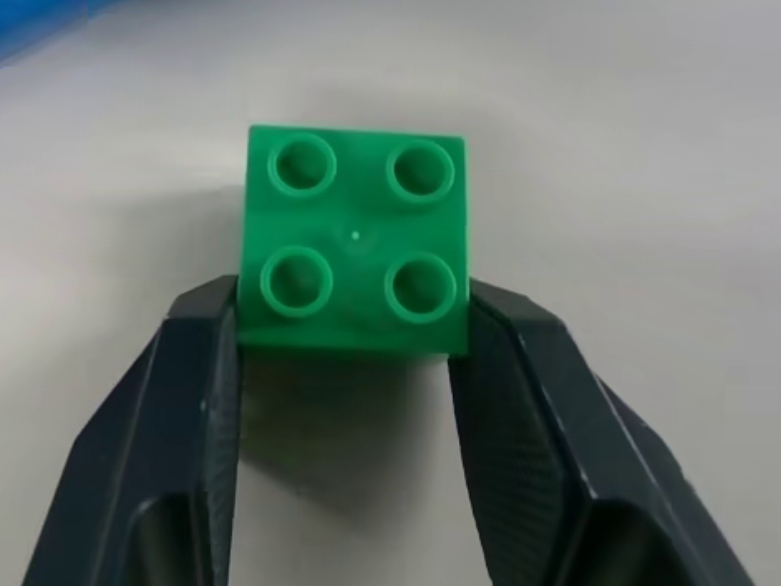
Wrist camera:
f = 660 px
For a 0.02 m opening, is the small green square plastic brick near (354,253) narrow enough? No
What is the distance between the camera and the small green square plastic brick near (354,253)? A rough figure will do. Roughly 0.09 m.
